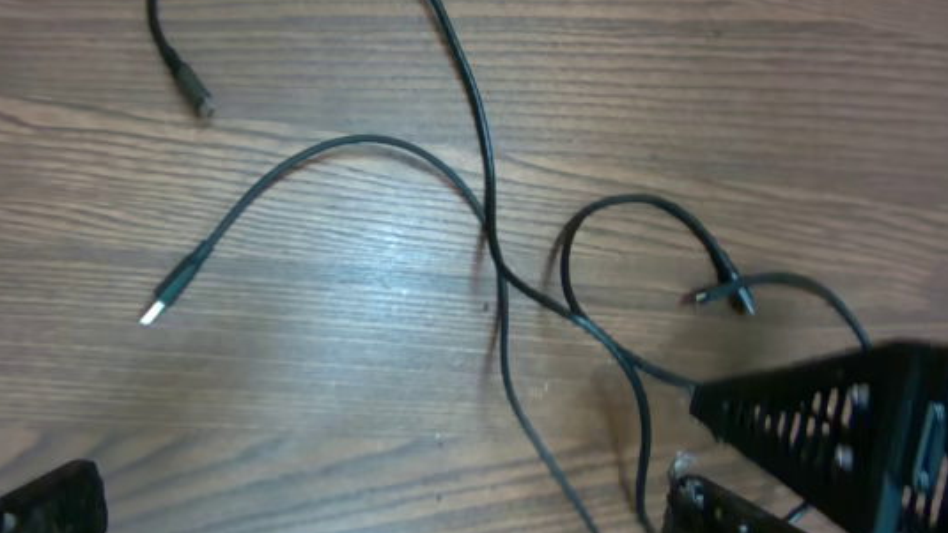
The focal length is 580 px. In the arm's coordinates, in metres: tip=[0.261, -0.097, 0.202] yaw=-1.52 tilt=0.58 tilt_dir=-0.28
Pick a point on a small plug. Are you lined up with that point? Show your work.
Small plug: at (176, 282)
Spot straight below the gripper: (306, 393)
Error right in the image ≈ -0.064 m
Error up in the image ≈ 0.055 m
Image right, in the arm's axes = (cos(yaw), sin(yaw)) = (cos(-1.52), sin(-1.52)) = (0.051, -0.999)
Image up, in the arm's axes = (-sin(yaw), cos(yaw)) = (0.999, 0.051)
Move = error right × image right + error up × image up = -0.064 × (0.051, -0.999) + 0.055 × (0.999, 0.051) = (0.052, 0.067) m
Target = tip + move = (0.261, -0.097) + (0.052, 0.067) = (0.313, -0.030) m
Length of the move = √(0.052² + 0.067²) = 0.085 m
Lined up (within 0.02 m)? 0.085 ≥ 0.02, so no
